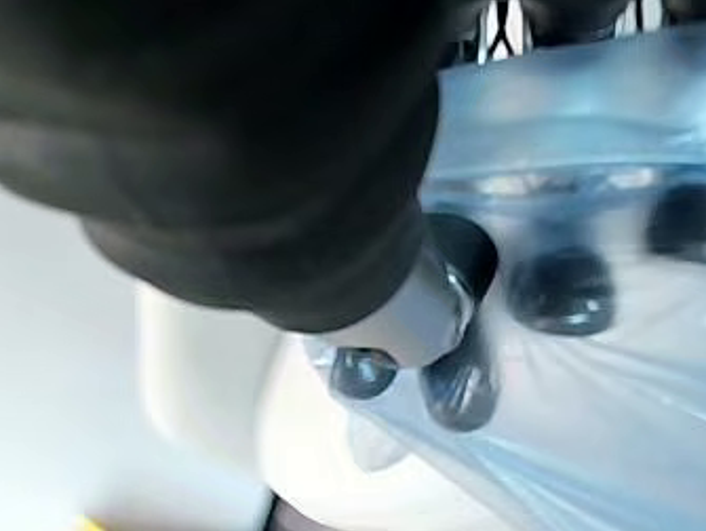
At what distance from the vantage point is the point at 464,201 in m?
0.12

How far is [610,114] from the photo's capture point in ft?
0.35

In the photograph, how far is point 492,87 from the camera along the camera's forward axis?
0.12 meters

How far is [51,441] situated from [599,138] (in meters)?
1.53

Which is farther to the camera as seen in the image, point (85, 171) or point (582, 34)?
point (582, 34)

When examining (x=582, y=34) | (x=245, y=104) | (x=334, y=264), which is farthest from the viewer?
(x=582, y=34)

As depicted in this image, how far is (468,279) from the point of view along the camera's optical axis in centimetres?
11.2

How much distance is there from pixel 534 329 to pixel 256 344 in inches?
30.77

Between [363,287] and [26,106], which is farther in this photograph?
[363,287]

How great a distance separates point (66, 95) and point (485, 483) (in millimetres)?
112

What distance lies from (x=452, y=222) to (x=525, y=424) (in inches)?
1.80

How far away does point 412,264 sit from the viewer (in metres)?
0.09

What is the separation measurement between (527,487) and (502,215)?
0.191 ft

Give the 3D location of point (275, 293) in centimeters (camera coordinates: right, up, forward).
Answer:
(-0.9, -0.3, 7.9)

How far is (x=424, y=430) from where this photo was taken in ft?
0.40

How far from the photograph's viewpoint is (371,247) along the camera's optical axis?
0.254 feet

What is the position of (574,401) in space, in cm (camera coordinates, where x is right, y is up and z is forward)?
(4.6, -2.8, 13.2)

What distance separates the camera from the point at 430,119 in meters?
0.08

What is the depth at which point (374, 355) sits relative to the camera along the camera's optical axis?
0.358 ft

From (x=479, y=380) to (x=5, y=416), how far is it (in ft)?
4.91

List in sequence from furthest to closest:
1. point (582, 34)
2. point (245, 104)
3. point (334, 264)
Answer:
point (582, 34)
point (334, 264)
point (245, 104)

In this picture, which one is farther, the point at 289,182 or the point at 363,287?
the point at 363,287

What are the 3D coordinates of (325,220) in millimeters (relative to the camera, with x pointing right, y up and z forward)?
(-2, 4, 68)
